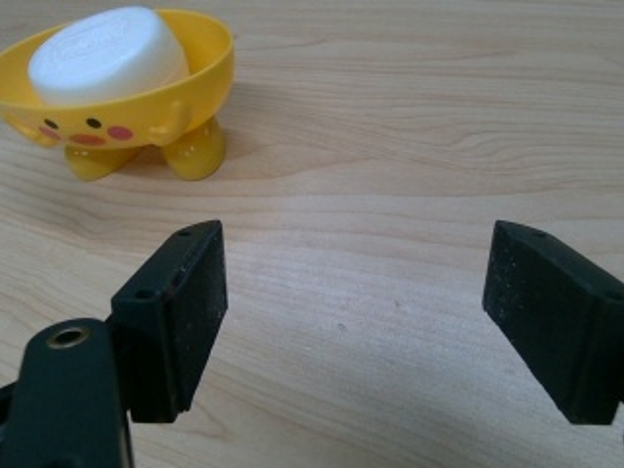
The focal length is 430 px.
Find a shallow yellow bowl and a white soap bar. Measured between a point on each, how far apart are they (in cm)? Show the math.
Shallow yellow bowl: pixel (162, 117), depth: about 17.7 cm
White soap bar: pixel (110, 57), depth: about 17.5 cm
Difference across the image: about 3.3 cm
Depth difference = 17.7 - 17.5 = 0.2 cm
Straight-line distance = sqrt(difference across the image^2 + depth difference^2) = sqrt(3.3^2 + 0.2^2) = 3.3 cm
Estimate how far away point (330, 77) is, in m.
0.248
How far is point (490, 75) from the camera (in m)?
0.228
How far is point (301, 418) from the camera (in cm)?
14.2
